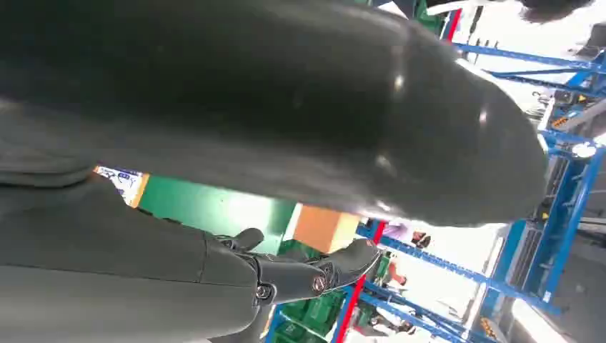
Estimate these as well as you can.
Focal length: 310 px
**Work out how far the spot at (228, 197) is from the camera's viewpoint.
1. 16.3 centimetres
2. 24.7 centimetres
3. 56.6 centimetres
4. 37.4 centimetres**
3.

